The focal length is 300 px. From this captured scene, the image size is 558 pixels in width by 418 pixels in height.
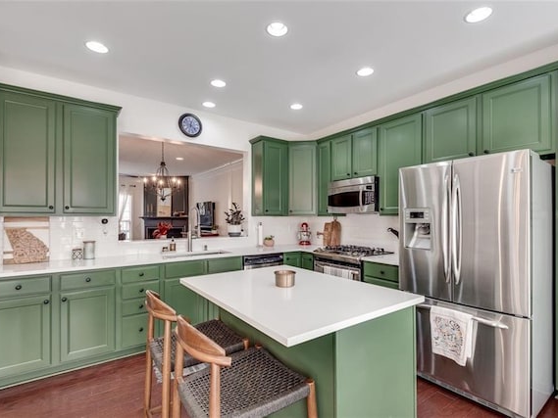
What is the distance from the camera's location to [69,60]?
263 cm

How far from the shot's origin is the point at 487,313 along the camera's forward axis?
2021 mm

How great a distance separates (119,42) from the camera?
7.70 feet

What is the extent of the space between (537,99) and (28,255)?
4.47 m

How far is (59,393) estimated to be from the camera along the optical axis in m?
2.36

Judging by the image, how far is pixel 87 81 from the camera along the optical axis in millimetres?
3059

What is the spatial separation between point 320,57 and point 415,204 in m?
1.47

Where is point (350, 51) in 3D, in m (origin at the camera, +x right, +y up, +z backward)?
(0.59, 1.29, -2.41)

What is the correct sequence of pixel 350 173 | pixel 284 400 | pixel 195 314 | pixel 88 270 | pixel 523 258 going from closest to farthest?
pixel 284 400 → pixel 523 258 → pixel 88 270 → pixel 195 314 → pixel 350 173

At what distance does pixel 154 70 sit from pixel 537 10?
2.99 m

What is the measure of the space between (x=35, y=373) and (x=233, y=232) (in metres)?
2.45

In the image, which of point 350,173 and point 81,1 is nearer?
point 81,1

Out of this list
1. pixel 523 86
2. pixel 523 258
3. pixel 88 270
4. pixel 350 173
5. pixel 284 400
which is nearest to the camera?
pixel 284 400

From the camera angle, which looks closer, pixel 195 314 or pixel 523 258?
pixel 523 258

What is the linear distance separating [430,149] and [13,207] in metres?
3.78

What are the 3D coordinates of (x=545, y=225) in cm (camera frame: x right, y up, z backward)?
(186, -12, -202)

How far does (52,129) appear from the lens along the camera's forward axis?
277 centimetres

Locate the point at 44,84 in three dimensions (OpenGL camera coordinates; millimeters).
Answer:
(-2272, 1210, -2968)

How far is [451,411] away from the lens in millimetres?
2046

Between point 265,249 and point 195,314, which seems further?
point 265,249

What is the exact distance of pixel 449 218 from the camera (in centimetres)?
223

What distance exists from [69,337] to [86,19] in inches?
98.7

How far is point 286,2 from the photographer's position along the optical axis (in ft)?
6.16
